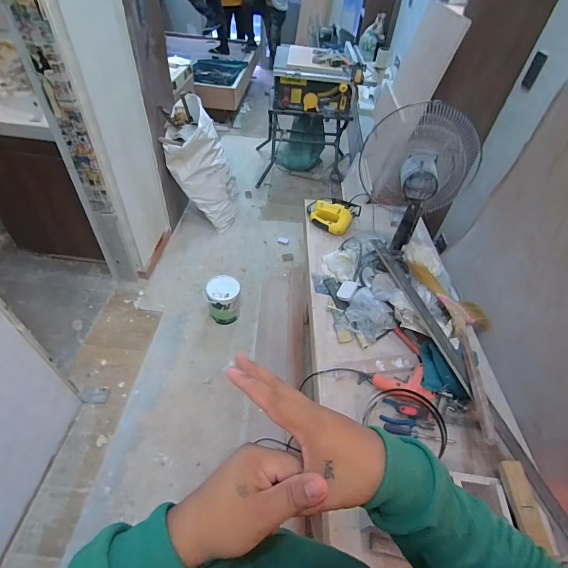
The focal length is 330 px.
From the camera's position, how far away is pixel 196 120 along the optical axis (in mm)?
1897

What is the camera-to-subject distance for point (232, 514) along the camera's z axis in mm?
265

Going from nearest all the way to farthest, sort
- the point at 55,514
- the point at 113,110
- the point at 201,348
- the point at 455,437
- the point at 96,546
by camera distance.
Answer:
the point at 96,546 → the point at 455,437 → the point at 55,514 → the point at 113,110 → the point at 201,348

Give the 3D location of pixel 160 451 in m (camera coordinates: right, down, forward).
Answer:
(-0.490, 0.662, 1.319)

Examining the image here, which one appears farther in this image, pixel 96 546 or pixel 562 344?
pixel 562 344

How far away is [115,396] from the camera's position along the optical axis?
1461 mm

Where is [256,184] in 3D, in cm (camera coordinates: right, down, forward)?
(-21.5, -76.4, 257.1)

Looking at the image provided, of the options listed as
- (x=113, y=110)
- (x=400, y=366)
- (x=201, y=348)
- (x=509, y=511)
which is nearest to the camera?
(x=509, y=511)

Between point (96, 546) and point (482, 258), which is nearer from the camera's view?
point (96, 546)

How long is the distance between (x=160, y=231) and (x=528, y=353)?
1.894m

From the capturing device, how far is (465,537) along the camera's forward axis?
288 millimetres

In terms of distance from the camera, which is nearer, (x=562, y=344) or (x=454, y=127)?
(x=562, y=344)

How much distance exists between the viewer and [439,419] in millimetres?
921

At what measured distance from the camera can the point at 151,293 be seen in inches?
71.79

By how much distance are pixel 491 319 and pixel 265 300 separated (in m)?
1.070

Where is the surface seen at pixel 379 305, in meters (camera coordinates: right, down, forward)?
(0.330, 0.073, 1.151)

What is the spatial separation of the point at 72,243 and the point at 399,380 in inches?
73.79

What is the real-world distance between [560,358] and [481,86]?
1.211 meters

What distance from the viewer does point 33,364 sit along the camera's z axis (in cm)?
110.9

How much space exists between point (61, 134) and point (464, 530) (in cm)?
164.4

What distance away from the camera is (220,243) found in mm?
2141

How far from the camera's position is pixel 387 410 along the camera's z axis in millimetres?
977

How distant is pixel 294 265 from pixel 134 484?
52.02 inches
